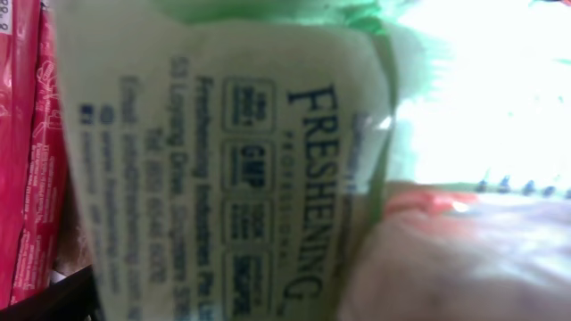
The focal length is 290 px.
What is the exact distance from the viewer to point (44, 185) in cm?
8.3

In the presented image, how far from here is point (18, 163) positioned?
0.081 m

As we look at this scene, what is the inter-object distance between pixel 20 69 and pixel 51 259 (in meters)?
0.056

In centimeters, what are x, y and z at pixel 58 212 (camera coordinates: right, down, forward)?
(-6.9, 1.6, 8.7)

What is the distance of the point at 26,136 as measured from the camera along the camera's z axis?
0.081 m

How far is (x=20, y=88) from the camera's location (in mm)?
79

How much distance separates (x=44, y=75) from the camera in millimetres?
80

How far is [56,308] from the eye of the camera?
60mm

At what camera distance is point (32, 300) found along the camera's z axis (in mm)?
60

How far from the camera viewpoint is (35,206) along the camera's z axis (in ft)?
0.273

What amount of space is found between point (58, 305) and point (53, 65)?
0.063 meters

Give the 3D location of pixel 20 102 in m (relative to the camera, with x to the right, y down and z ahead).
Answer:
(-0.074, -0.016, 0.079)

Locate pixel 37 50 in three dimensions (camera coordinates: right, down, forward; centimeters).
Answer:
(-6.8, -3.0, 7.9)

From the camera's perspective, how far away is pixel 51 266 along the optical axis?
89 mm

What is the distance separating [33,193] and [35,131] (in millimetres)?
18

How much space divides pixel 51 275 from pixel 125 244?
0.056 meters

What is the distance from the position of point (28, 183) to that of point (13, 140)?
1.3 cm
